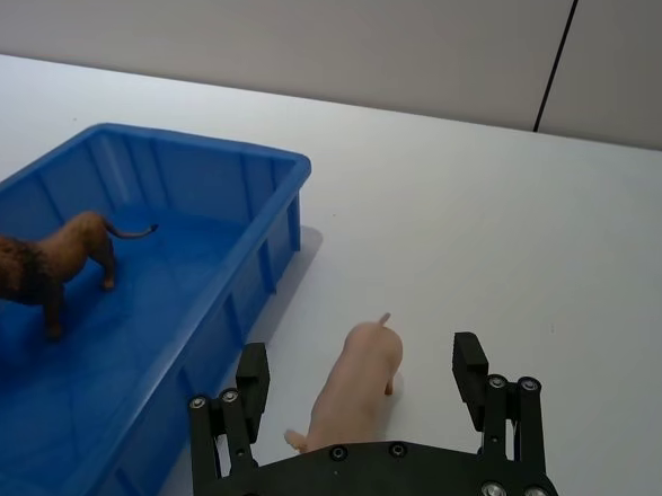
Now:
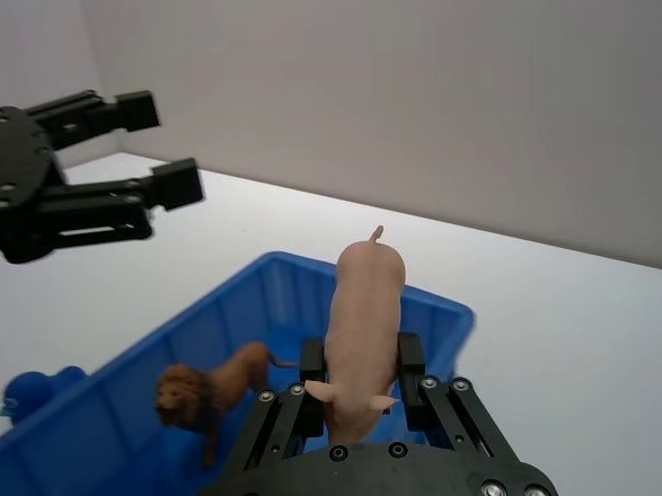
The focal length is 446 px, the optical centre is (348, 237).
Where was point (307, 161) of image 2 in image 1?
[143, 39]
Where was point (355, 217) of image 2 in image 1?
[204, 97]
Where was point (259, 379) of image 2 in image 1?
[99, 248]
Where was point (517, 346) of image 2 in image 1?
[360, 198]
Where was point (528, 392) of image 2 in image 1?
[368, 233]
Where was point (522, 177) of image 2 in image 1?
[365, 43]
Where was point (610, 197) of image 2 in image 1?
[443, 59]
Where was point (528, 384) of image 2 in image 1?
[368, 227]
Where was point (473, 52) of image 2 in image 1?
out of view
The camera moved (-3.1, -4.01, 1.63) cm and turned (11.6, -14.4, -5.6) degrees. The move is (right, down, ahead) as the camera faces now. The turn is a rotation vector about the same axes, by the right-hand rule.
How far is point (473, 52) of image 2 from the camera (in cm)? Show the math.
In image 1: out of view, so can't triangulate
Estimated depth ≈ 46.9 cm
